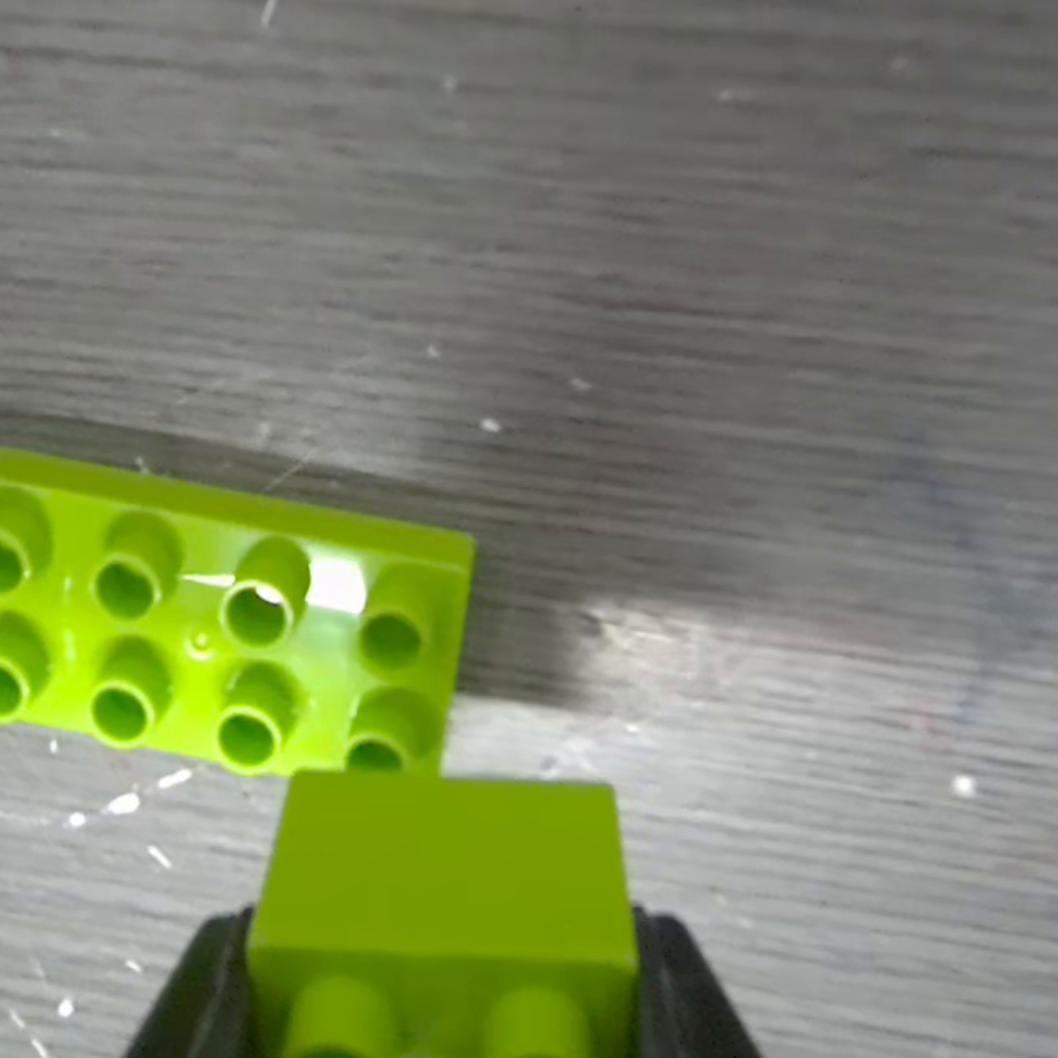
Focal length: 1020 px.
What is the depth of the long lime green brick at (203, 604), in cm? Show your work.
Real size ~ 3.1 cm
Edge pixels: (176, 752), (224, 491)
Apparent size = sqrt((224 - 176)**2 + (752 - 491)**2) = 265 px
Distance = focal length * real size / apparent size = 1020 * 3.1 / 265 = 11.9 cm
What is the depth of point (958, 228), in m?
0.108
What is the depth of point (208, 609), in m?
0.119
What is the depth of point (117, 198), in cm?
12.0
